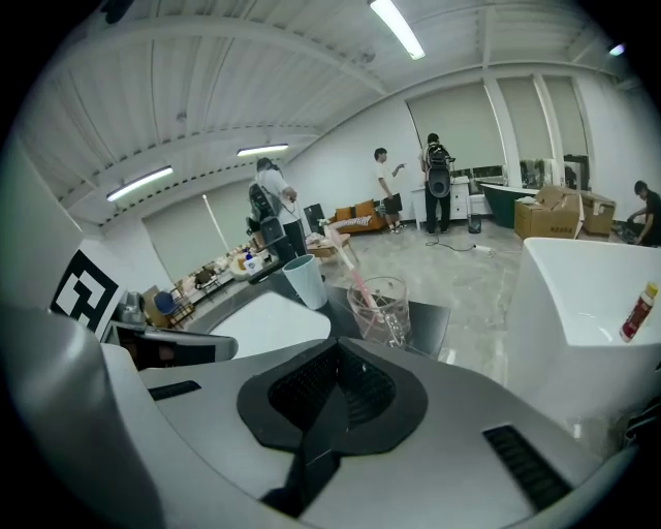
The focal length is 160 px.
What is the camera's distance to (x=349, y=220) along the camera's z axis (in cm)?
363.7

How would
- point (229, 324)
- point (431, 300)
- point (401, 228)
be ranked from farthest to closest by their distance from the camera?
point (401, 228) → point (431, 300) → point (229, 324)

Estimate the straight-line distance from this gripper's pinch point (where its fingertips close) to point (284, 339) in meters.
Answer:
0.269

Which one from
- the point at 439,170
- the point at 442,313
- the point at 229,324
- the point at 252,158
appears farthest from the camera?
the point at 252,158

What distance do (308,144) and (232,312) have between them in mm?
4710

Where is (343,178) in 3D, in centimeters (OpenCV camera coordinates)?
(12.8, -221.4, 371.5)

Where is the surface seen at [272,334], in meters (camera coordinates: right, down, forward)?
(-0.165, 0.175, 0.352)

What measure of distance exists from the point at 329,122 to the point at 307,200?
2.424m

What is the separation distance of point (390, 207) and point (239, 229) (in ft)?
13.376

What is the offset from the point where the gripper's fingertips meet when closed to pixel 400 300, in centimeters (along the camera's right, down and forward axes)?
(8.9, -0.5, 9.1)

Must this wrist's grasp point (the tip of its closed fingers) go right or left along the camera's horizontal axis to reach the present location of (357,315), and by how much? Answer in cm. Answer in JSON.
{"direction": "right", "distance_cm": 3.6}

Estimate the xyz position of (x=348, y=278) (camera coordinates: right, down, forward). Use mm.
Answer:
(133, 188, 2025)

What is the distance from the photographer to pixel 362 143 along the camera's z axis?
3007 mm

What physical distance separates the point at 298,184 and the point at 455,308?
5180 mm

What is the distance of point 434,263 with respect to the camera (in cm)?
164.7

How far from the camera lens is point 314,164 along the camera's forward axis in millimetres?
3983

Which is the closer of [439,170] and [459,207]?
[439,170]

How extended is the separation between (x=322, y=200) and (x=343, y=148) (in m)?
1.616

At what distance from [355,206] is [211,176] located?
3939 millimetres

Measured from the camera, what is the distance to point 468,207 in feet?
6.685

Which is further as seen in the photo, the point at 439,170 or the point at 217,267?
the point at 217,267

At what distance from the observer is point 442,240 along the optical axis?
2062mm

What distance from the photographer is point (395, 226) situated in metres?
3.095

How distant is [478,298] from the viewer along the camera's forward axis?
3.300ft

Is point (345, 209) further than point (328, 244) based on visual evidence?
Yes

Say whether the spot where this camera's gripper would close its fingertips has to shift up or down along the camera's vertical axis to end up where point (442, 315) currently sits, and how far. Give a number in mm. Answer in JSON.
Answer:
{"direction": "down", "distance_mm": 38}

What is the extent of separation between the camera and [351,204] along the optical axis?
13.023ft
